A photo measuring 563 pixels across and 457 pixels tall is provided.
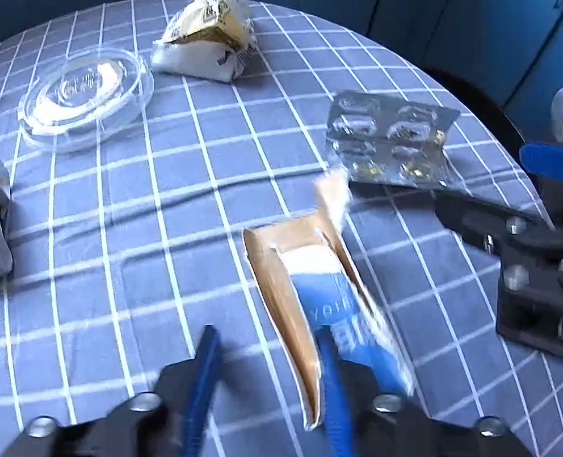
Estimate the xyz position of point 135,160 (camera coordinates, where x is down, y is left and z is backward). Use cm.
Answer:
(-3.4, 7.1, -16.0)

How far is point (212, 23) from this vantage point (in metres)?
0.167

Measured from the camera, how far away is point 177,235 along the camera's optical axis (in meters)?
0.143

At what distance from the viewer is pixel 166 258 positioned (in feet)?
0.451

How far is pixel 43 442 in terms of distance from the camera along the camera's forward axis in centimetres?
5.3

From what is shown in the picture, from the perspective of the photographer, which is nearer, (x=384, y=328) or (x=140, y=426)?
(x=140, y=426)

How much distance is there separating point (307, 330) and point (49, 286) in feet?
0.355

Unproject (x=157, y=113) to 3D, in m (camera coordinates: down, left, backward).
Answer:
(-0.064, 0.067, -0.177)

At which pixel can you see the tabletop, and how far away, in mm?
[133, 243], 139 mm

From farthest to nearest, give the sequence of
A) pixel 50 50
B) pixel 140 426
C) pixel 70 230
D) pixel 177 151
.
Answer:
1. pixel 50 50
2. pixel 177 151
3. pixel 70 230
4. pixel 140 426

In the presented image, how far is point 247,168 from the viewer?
0.165 meters

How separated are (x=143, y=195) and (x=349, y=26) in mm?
937

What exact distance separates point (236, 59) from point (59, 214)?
12.8 cm

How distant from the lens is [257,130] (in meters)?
0.178

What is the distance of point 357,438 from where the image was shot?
0.065 meters

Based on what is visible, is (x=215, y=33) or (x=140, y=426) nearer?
(x=140, y=426)

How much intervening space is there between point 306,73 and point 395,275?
0.137 meters

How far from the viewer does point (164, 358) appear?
11.8cm
